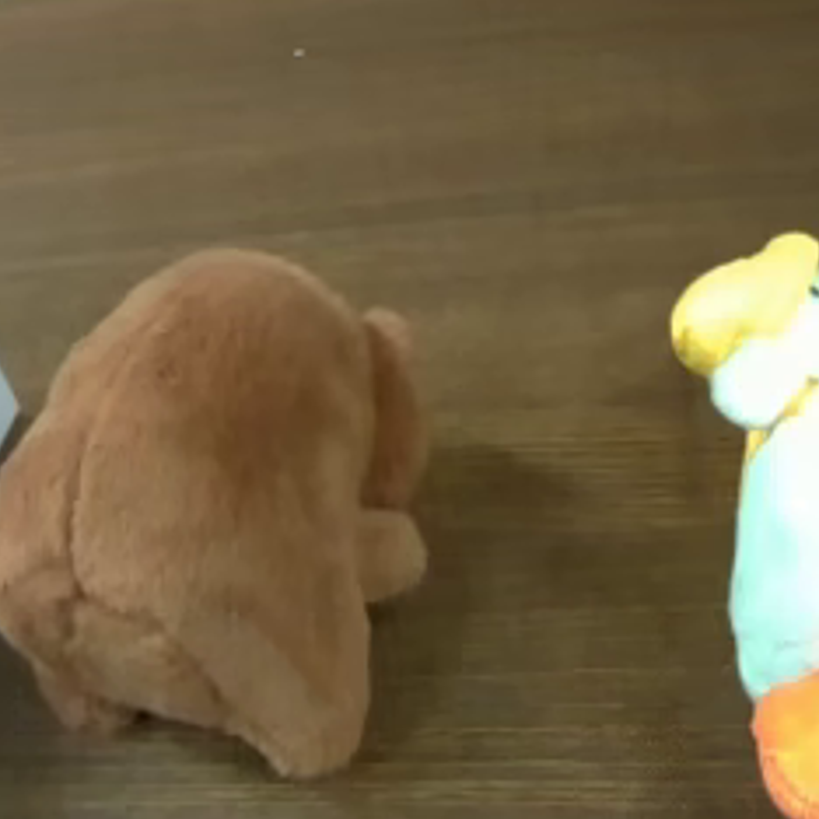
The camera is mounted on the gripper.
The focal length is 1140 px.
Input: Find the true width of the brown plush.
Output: roughly 3.8 inches
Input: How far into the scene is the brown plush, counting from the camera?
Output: Approximately 8.4 inches.
